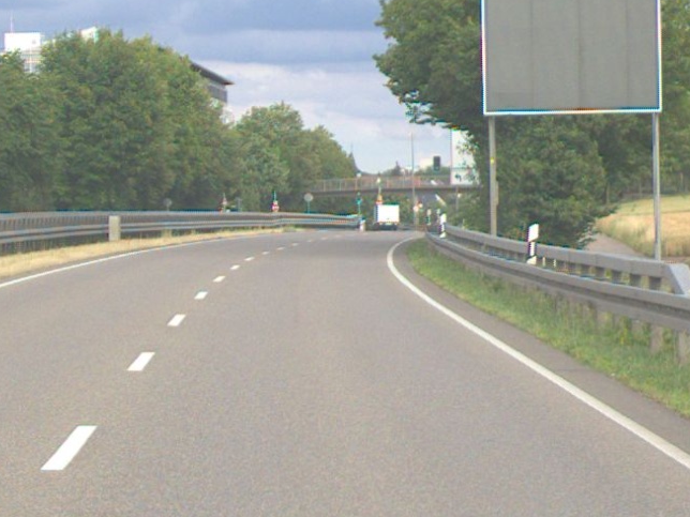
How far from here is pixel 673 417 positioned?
2474 centimetres

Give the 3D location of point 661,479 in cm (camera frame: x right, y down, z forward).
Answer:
(167, 116, 1940)

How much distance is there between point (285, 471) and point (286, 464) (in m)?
0.27

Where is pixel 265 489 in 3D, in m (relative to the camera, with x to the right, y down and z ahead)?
(-0.41, 1.16, 18.61)

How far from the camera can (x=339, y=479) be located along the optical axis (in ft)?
63.6

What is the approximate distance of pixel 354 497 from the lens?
18.2 metres

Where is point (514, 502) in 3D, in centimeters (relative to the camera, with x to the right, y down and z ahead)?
(82, 118, 1788)

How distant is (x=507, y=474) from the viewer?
65.0 feet

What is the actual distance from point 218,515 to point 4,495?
1527 mm

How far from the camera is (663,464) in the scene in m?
20.4

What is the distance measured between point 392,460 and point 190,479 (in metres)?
1.74

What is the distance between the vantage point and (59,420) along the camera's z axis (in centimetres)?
2409

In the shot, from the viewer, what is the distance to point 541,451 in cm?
2151

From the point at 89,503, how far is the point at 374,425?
6.22 m

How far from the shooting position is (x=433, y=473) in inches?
782

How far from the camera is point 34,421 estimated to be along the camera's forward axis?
24043 millimetres
